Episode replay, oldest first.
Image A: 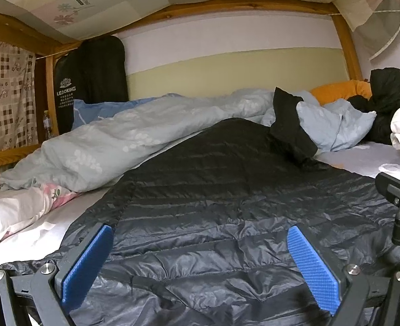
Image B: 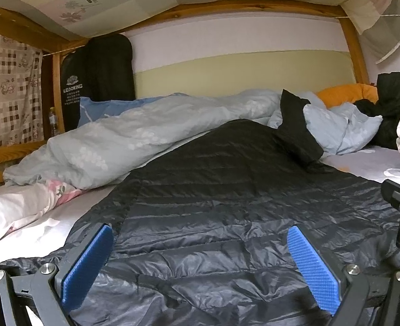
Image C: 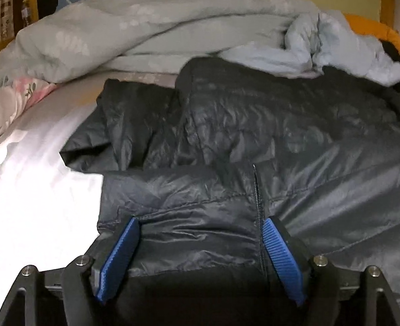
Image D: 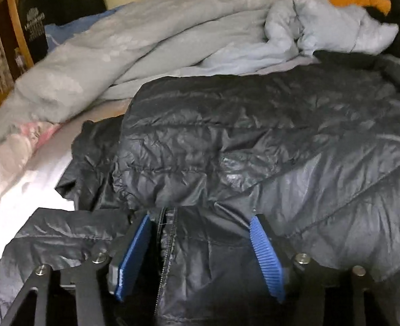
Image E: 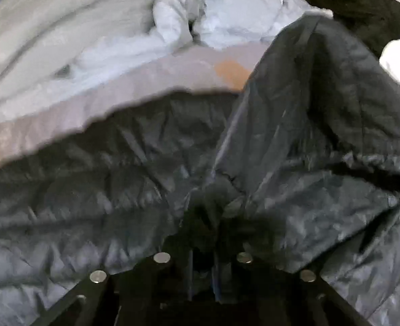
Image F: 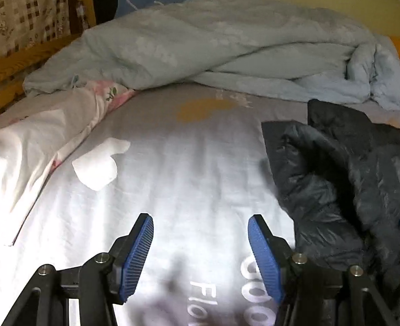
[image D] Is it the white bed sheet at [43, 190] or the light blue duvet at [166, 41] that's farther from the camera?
I'd go with the light blue duvet.
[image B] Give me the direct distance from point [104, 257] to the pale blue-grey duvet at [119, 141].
It comes to 644 mm.
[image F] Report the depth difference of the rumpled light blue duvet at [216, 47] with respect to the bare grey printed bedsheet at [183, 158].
Close to 165 mm.
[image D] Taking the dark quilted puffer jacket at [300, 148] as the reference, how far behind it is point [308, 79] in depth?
Just about 90 mm.
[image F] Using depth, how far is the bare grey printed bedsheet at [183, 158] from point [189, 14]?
About 481 mm apart.
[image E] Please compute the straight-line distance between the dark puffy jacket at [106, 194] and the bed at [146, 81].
~251 mm
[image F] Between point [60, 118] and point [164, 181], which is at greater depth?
Point [60, 118] is deeper.
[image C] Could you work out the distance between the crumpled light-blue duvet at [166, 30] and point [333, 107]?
Best guess: 438 mm.
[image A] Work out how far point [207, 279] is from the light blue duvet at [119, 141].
approx 599 mm
